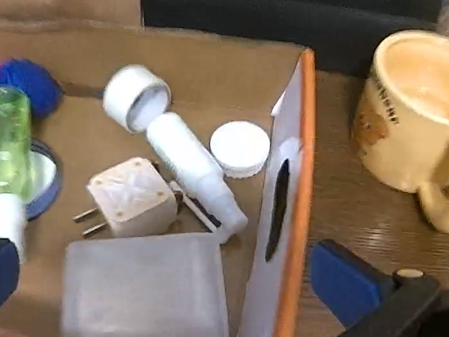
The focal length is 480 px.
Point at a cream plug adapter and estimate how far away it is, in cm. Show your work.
Position in the image: (130, 198)
Opposite edges: (103, 217), (167, 184)
Span in the image = sqrt((167 - 103)^2 + (217 - 184)^2) = 72 px
Actual span: about 4.4 cm
Distance from the camera = focal length * actual span / span in the image = 480 * 4.4 / 72 = 29.3 cm
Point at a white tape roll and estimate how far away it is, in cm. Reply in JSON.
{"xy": [134, 96], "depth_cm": 33.3}
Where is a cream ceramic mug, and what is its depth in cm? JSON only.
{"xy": [431, 118], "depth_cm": 26.4}
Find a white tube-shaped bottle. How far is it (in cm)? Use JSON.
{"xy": [194, 170], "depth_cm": 30.7}
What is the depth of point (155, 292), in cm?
23.2
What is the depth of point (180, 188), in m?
0.32
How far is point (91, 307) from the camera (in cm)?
22.8
